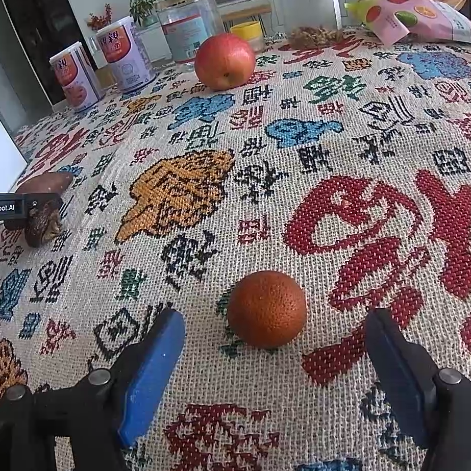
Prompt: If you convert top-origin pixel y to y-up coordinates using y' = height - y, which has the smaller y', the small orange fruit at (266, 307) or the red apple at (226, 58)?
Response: the small orange fruit

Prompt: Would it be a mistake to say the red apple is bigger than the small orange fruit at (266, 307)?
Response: no

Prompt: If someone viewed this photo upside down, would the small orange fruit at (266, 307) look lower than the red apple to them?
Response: no

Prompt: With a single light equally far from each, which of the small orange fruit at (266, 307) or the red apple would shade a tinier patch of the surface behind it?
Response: the small orange fruit

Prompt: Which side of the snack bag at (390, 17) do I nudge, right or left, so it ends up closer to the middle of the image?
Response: right

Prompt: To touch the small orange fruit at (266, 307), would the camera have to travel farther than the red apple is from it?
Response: no

